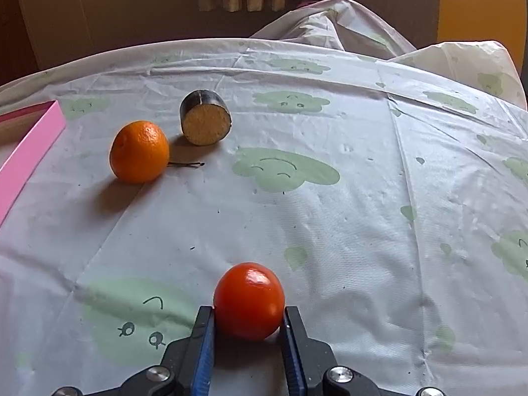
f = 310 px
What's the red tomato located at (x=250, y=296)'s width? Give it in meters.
Approximately 0.027 m.
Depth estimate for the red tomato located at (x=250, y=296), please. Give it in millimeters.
Approximately 112 mm.
